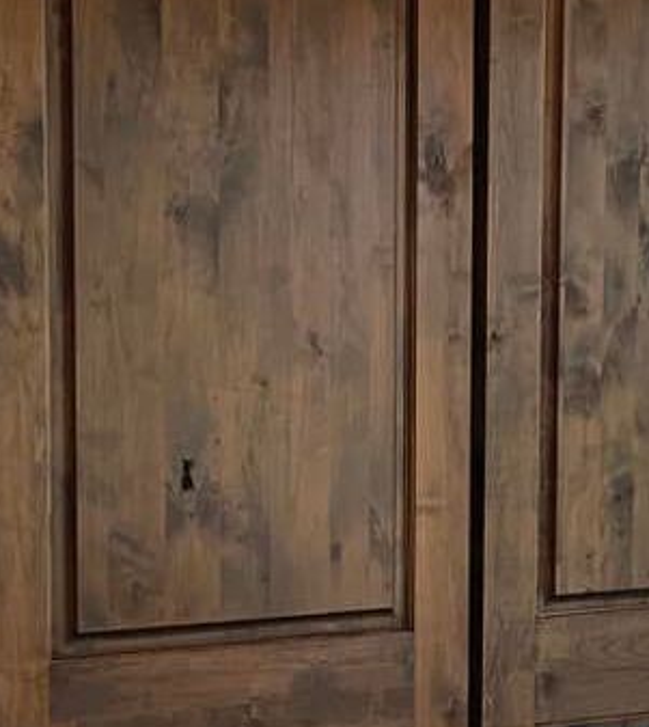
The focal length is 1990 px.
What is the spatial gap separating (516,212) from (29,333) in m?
0.82

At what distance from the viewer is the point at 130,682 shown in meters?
2.85

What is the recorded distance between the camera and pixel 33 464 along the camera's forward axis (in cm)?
277

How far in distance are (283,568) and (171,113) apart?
0.69 m

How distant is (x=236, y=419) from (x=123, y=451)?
18 cm

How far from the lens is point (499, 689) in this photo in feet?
10.3

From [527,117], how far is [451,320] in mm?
344

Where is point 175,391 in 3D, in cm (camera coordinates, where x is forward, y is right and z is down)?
(289, -21, 4)

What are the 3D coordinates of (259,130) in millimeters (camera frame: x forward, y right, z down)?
(2944, -94, -341)

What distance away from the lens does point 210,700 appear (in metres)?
2.91

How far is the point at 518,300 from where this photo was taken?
3.13 metres

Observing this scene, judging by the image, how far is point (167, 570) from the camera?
9.48 feet

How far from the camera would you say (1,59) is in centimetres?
274

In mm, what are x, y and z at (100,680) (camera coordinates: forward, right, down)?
(2828, -318, 450)

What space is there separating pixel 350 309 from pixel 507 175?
1.11ft

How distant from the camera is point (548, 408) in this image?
10.4ft

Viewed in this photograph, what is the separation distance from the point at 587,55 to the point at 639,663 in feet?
3.27

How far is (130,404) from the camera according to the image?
2.86m
